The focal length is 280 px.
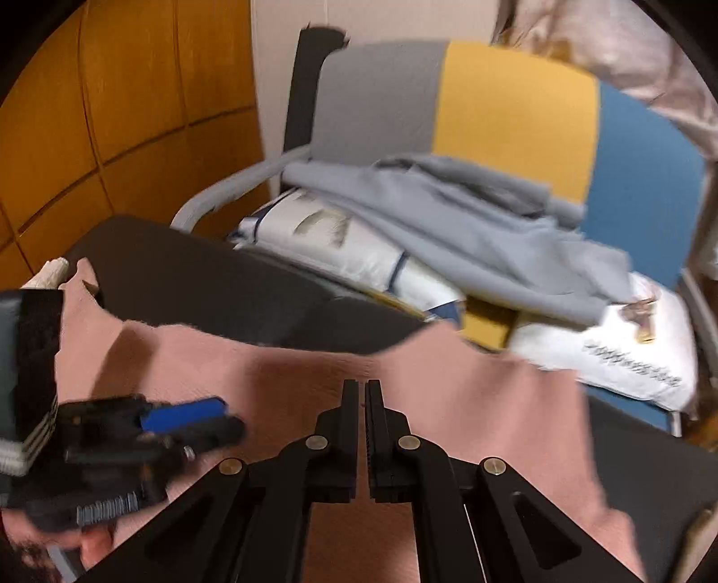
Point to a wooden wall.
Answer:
[112,112]

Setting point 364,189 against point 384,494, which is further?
point 364,189

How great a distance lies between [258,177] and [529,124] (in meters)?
0.649

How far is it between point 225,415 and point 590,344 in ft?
1.609

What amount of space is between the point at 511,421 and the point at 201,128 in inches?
49.57

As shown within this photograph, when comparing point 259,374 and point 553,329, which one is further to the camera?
point 553,329

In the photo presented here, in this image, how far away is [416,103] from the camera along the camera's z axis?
0.498 metres

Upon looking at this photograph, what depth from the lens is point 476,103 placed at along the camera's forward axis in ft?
1.422

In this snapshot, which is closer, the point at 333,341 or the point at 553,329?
the point at 333,341

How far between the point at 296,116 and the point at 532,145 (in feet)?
2.326

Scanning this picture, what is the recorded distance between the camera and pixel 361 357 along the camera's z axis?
6.90 inches

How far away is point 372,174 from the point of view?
51.6 cm

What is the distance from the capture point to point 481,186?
1.465 ft

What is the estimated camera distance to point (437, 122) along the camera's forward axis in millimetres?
502

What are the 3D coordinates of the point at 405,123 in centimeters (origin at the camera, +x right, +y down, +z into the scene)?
(11.6, -46.0, 54.1)

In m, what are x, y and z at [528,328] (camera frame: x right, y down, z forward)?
(0.278, 0.022, 0.389)

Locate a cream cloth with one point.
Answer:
(705, 534)

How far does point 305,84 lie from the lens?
636mm

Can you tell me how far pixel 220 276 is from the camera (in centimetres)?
27.4
